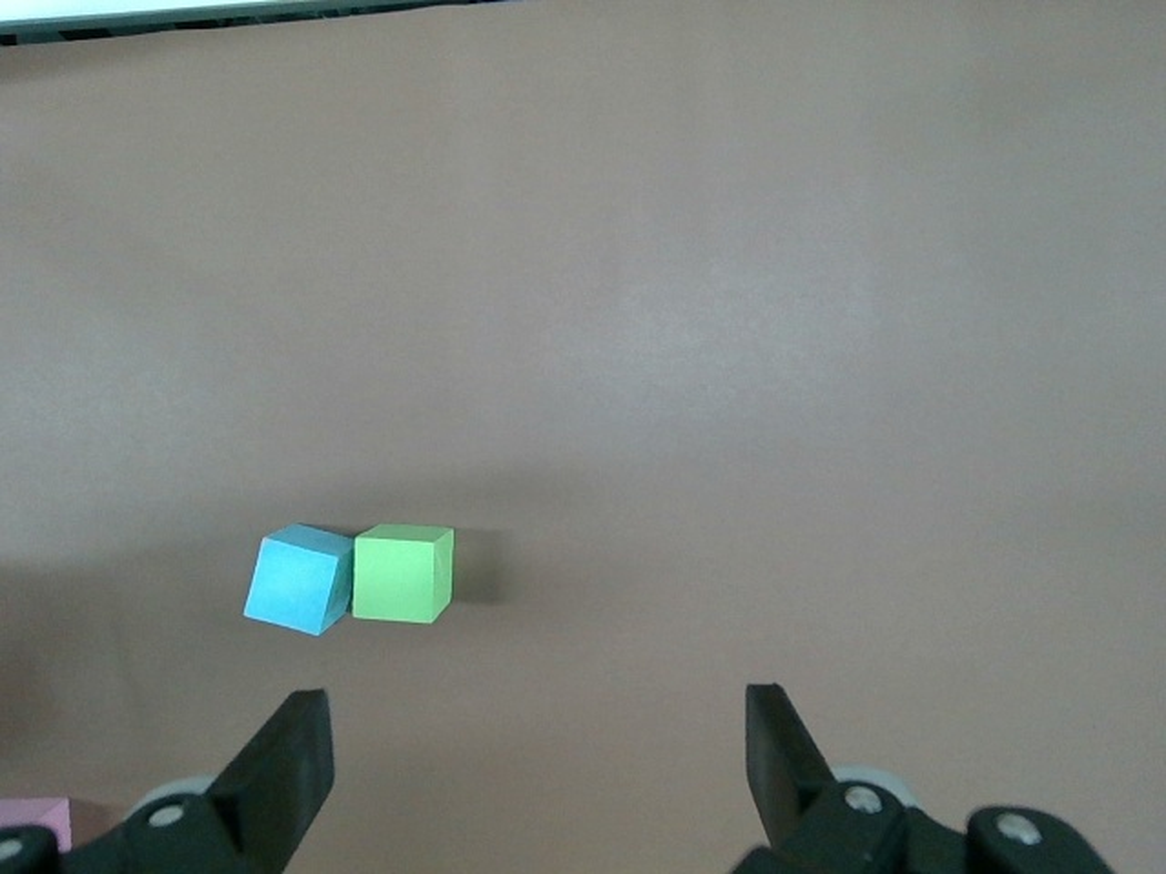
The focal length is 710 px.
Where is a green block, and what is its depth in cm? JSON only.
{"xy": [403, 572], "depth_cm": 51.2}
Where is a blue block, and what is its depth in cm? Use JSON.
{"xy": [301, 583], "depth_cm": 51.6}
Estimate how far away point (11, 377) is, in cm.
57.0
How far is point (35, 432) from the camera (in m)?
0.57
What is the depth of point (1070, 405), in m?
0.56
